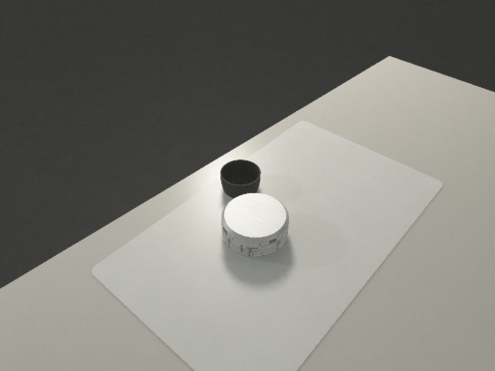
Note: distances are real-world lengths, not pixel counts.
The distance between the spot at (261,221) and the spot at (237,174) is 134 millimeters.
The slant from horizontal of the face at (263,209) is 0 deg.
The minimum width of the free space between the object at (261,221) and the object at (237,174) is 20 millimeters.
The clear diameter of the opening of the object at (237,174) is 54 millimeters.
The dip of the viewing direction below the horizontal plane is 42 deg.
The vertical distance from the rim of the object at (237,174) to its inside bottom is 26 millimeters.
